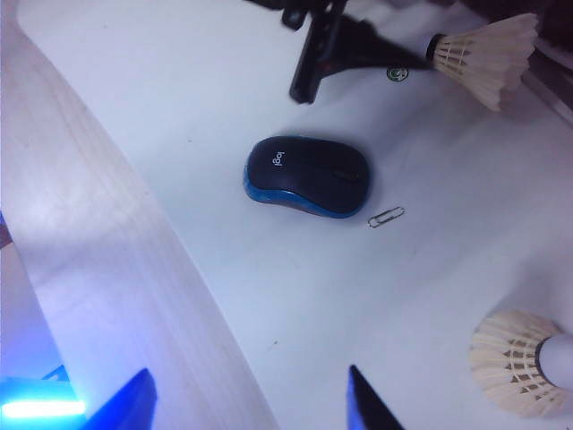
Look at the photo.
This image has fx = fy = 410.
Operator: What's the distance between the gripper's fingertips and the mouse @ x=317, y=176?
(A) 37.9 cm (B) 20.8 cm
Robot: B
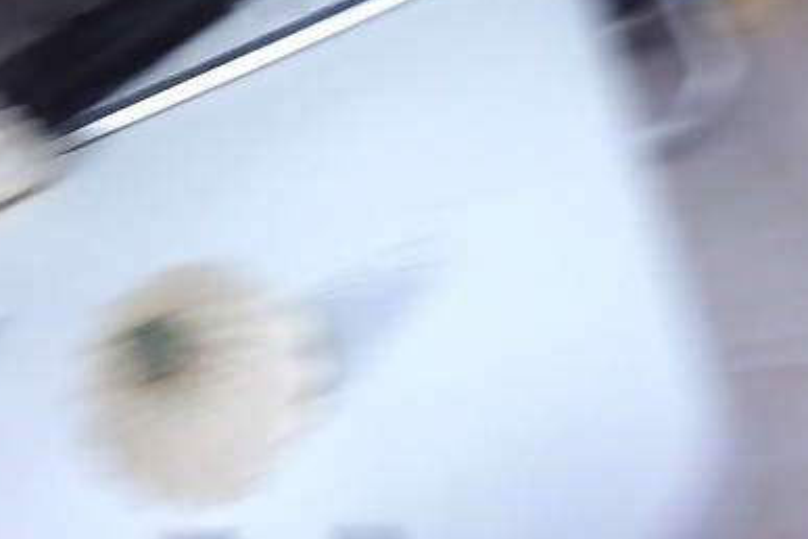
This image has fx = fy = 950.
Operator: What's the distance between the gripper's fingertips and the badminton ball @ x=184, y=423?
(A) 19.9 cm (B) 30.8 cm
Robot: A
